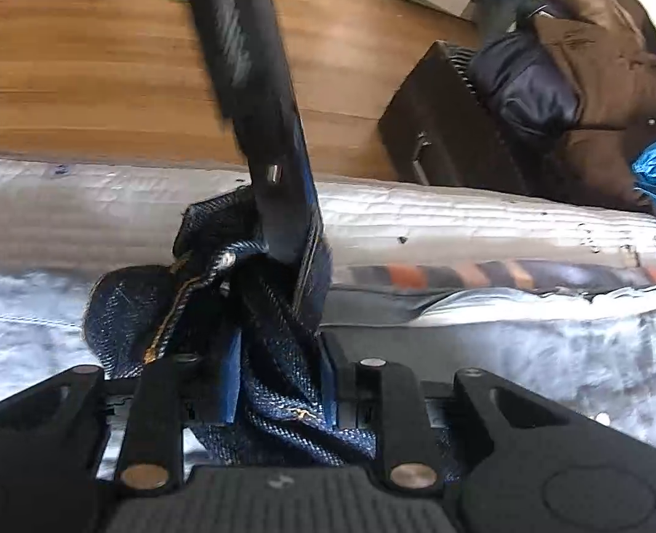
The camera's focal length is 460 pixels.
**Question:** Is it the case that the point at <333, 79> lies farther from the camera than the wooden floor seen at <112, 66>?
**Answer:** yes

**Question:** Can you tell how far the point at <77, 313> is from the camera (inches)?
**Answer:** The estimated depth of the point at <77, 313> from the camera is 7.0 in.

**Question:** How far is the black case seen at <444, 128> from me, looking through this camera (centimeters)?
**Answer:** From the lens, the black case seen at <444, 128> is about 80.5 cm away.

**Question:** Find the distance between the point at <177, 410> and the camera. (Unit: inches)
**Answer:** The camera sees the point at <177, 410> at a depth of 2.9 in.

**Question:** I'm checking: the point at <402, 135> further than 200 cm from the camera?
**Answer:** no

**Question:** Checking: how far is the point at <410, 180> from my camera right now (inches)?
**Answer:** In camera coordinates, the point at <410, 180> has a depth of 36.1 in.

